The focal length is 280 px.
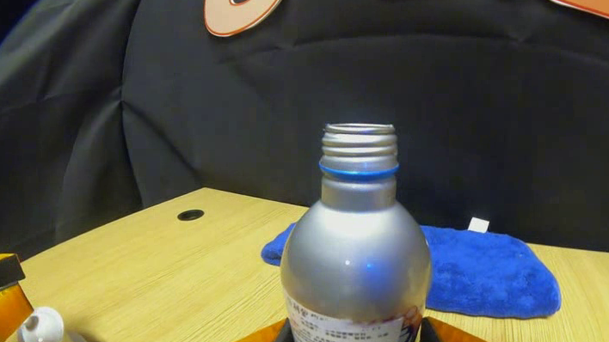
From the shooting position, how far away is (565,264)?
0.212 metres

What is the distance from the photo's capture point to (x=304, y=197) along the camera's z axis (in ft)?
1.550

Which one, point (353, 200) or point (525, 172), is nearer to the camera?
point (353, 200)

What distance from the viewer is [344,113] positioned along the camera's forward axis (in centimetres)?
37.1

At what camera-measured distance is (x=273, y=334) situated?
118 mm

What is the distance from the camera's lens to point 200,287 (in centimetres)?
25.9

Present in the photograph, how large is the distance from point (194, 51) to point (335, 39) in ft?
1.137

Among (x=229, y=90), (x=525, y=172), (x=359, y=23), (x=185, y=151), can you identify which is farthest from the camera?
(x=185, y=151)

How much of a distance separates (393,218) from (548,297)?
215 millimetres

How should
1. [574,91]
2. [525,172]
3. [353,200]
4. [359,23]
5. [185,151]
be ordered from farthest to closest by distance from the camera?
[185,151] → [359,23] → [525,172] → [574,91] → [353,200]

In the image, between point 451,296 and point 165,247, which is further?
point 165,247

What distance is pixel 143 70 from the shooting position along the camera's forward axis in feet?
2.091

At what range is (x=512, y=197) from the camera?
27.7 centimetres

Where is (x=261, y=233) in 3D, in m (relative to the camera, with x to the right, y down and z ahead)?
(-0.063, 0.099, 0.384)

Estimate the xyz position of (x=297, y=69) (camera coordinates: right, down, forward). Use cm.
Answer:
(-1.6, -17.2, 38.8)

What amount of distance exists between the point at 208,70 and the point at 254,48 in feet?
0.447

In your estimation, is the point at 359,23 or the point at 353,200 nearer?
the point at 353,200

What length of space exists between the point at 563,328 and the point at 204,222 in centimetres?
51.2

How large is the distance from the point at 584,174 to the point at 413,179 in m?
0.239

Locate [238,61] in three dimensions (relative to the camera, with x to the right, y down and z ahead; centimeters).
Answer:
(-12.4, -22.2, 45.1)

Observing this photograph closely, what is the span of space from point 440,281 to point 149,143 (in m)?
0.769

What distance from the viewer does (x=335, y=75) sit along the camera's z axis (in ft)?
1.175

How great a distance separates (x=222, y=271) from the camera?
0.291 metres
